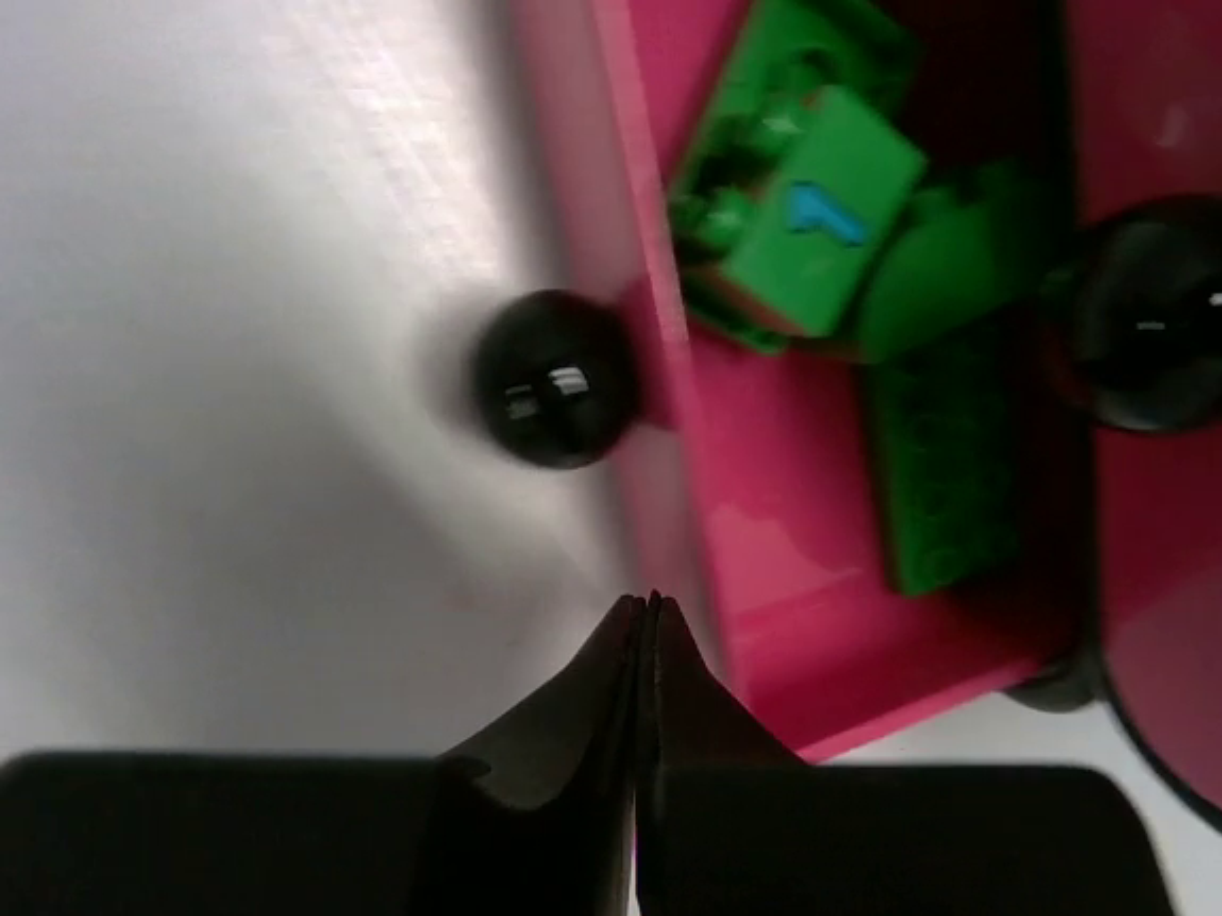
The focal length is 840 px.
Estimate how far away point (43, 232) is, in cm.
13.6
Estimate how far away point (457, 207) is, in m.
0.157
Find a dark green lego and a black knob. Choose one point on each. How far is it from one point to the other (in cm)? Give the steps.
Dark green lego: at (938, 413), depth ≈ 17.9 cm
Black knob: at (1186, 298), depth ≈ 9.6 cm
Offset across the image ≈ 0.4 cm
Depth offset = 17.9 - 9.6 = 8.3 cm
Total distance = √(offset across the image² + depth offset²) = √(0.4² + 8.3²) = 8.3 cm
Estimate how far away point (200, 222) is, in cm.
14.3
